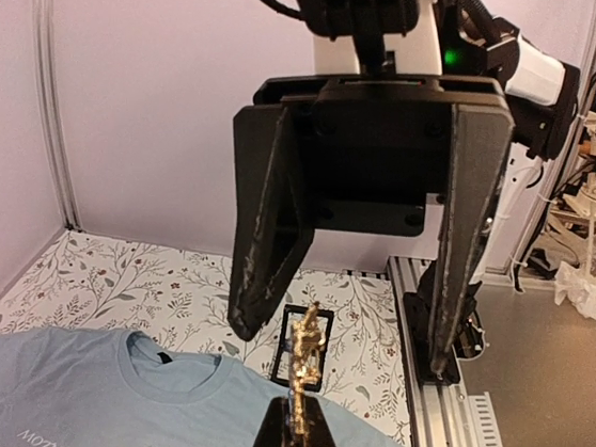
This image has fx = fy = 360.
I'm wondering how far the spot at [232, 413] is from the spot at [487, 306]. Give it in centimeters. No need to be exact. 51 centimeters
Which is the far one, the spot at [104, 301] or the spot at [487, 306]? the spot at [487, 306]
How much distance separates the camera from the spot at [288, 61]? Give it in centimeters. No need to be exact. 56 centimeters
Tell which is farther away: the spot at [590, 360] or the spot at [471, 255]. the spot at [590, 360]
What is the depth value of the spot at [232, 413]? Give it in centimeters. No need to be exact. 41 centimeters
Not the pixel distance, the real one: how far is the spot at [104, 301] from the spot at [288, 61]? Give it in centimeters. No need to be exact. 51 centimeters
